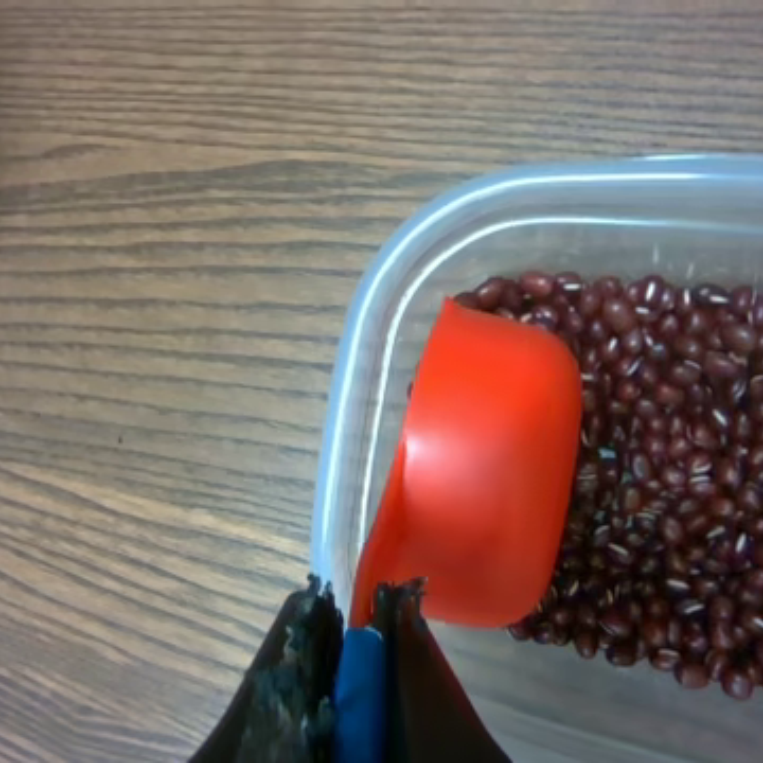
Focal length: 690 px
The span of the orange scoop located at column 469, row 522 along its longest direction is 5.5 cm.
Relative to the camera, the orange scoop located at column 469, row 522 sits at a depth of 11.3 cm.
